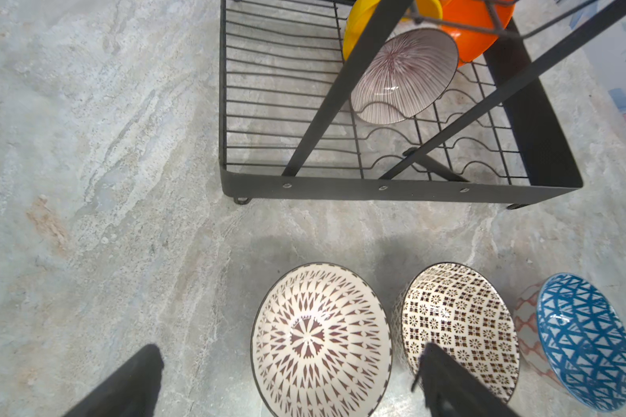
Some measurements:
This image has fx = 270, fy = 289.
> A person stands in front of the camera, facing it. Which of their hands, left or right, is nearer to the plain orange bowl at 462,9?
Left
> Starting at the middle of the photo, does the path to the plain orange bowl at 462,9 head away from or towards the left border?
Away from
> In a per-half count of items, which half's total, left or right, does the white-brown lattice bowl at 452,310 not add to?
Left
